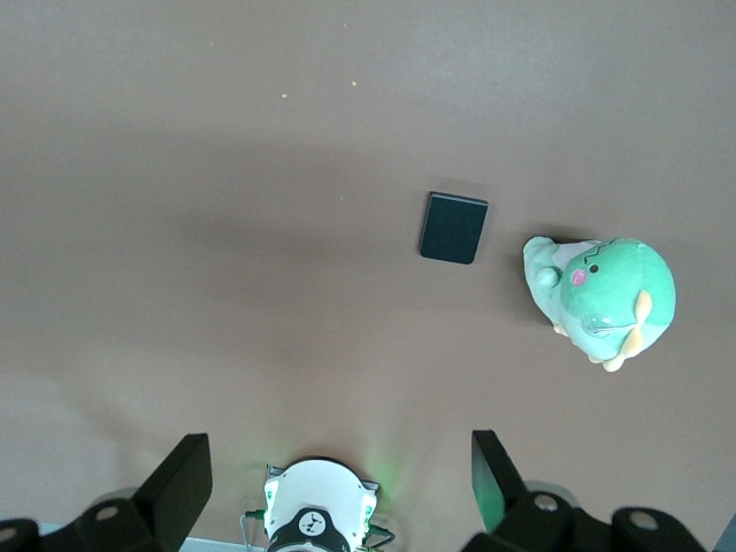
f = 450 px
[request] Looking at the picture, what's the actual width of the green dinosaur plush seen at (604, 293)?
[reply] Close to 0.158 m.
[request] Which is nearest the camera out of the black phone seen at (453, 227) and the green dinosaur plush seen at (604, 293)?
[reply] The closer one is the green dinosaur plush.
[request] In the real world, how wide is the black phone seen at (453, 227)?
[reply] Best guess: 0.076 m.
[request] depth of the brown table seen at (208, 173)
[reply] I'd say 0.561 m.
